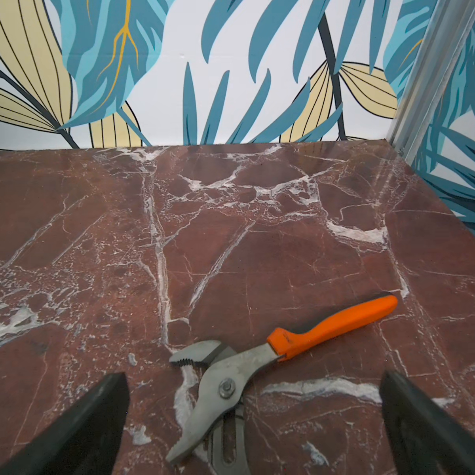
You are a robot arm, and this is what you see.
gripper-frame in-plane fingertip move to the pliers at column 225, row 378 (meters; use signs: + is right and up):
(-0.018, -0.068)
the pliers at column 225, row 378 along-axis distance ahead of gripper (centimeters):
5.3
